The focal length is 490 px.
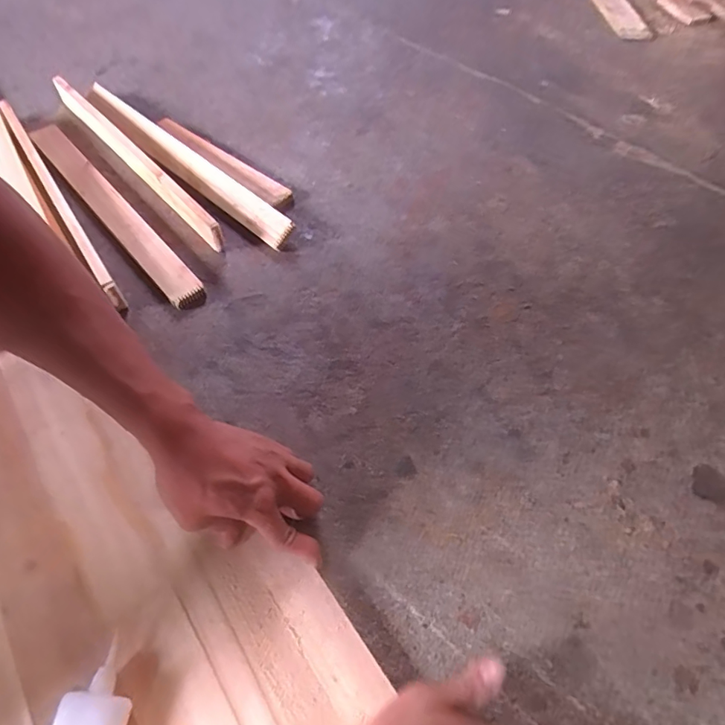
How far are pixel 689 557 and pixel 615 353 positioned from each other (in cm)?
22.5

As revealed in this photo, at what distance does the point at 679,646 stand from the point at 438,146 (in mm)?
722

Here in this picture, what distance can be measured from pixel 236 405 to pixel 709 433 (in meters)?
0.504

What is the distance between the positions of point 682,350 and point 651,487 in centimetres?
19.6

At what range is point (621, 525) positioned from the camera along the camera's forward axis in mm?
460

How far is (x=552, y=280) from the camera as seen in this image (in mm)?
643

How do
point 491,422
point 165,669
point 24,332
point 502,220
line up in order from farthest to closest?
point 502,220
point 491,422
point 165,669
point 24,332

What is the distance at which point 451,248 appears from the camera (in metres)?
0.665

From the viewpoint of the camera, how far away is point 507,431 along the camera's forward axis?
0.512 metres

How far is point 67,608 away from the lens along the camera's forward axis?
15.81 inches

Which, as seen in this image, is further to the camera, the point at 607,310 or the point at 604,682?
the point at 607,310

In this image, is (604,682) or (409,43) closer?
(604,682)

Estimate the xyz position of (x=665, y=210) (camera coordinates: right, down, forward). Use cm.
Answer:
(45.6, -23.0, 73.8)

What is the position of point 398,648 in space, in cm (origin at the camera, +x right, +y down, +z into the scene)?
(2.9, 23.2, 39.7)

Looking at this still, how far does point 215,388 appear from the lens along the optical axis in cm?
53.6

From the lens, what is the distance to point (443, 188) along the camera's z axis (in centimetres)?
73.3

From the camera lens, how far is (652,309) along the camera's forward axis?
62.1 cm

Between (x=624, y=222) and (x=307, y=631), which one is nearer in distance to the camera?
(x=307, y=631)

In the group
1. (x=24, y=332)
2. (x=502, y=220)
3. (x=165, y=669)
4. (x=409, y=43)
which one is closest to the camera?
(x=24, y=332)

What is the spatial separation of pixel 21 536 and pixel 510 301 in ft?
1.869

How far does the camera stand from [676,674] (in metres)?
0.394

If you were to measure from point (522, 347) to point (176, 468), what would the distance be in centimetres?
40.3

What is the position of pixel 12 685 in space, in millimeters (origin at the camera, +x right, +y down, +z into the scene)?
(-264, 244, 370)
